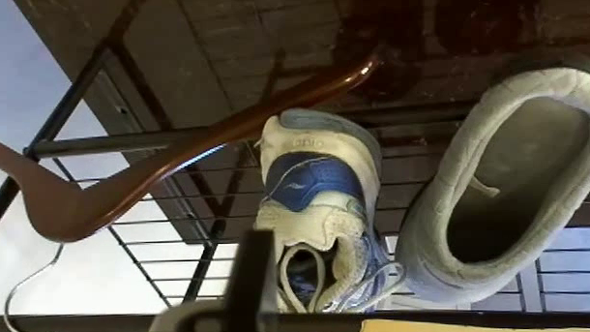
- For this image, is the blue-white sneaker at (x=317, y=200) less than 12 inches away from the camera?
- Nope
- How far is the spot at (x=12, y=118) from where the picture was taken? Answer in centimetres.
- 102.7 centimetres
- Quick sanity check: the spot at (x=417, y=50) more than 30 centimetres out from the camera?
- Yep
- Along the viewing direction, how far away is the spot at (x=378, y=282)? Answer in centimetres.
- 55.7 centimetres
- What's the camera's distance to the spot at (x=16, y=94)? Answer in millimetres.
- 1036 millimetres
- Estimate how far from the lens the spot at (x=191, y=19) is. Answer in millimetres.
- 678 millimetres
